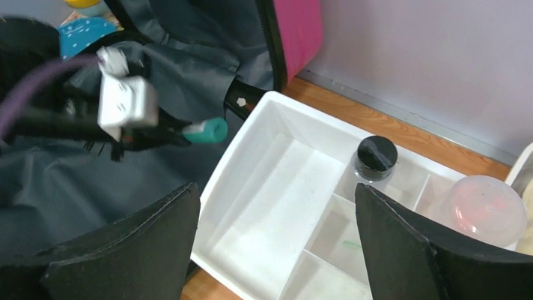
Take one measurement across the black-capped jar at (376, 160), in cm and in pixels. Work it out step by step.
True size ~ 3.0 cm
Edge pixels: (356, 150), (393, 168)
Size in the image = sqrt((393 - 356)**2 + (168 - 150)**2) = 41 px
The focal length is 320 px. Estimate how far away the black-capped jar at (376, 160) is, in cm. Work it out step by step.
Depth = focal length * true size / size in the image = 320 * 3.0 / 41 = 23.4 cm
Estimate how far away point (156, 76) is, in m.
0.619
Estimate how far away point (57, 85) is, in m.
0.327
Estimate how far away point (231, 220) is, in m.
0.320
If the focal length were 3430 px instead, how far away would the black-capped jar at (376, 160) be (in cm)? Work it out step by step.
Depth = focal length * true size / size in the image = 3430 * 3.0 / 41 = 251.0 cm
